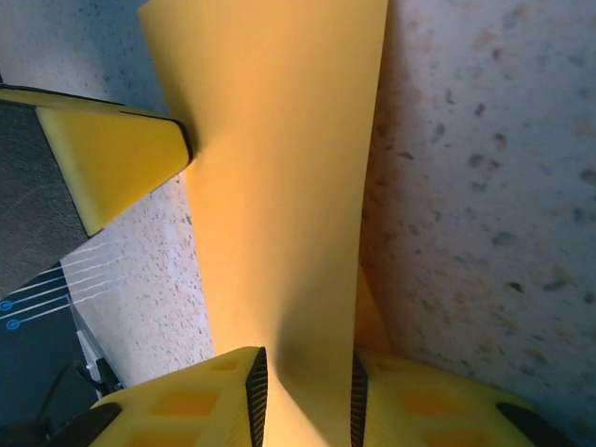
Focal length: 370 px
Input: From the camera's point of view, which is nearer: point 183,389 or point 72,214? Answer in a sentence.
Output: In the comparison between point 183,389 and point 72,214, the closer to the camera is point 183,389.
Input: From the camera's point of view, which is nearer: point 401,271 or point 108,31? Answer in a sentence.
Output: In the comparison between point 401,271 and point 108,31, the closer to the camera is point 401,271.
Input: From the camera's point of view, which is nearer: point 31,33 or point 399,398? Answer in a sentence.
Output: In the comparison between point 31,33 and point 399,398, the closer to the camera is point 399,398.
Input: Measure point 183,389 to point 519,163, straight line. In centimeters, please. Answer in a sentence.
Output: Measured point to point, point 183,389 and point 519,163 are 6.9 centimetres apart.
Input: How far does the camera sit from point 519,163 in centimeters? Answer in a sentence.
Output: The depth of point 519,163 is 5.5 centimetres.
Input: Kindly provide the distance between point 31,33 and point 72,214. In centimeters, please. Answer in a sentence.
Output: Taking depth into account, point 31,33 and point 72,214 are 27.6 centimetres apart.
